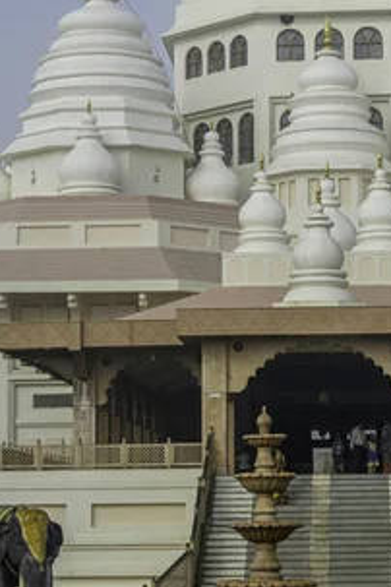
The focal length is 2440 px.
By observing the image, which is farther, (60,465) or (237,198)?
(237,198)

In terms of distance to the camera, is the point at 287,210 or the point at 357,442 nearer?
the point at 357,442

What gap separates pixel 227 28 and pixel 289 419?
15929 mm

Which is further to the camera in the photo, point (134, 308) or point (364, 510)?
point (134, 308)

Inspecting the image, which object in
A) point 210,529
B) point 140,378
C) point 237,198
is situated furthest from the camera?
point 237,198

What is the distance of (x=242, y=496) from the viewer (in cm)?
4161

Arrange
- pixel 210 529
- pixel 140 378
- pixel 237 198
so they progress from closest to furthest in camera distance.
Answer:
1. pixel 210 529
2. pixel 140 378
3. pixel 237 198

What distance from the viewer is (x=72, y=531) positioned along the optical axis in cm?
4401

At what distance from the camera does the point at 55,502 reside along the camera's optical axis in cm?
4406

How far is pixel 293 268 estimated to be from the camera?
47.0m

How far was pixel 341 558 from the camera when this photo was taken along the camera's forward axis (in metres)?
38.8

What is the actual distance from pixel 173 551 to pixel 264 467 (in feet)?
60.5

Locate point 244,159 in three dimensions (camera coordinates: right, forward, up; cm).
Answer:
(126, 6221, 341)

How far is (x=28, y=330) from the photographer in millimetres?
45170

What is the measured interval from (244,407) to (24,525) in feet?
38.8

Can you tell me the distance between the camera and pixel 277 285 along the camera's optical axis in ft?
163

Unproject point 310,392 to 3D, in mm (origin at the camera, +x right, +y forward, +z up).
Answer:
(2348, 49831, -2011)

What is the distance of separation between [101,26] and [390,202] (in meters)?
12.7

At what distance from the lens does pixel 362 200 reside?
55906mm

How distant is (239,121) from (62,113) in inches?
210

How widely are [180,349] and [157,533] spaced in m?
3.66

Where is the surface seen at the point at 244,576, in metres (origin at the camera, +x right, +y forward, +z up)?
(0.78, 38.46, -4.42)

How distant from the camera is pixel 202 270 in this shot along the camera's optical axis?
54918 millimetres
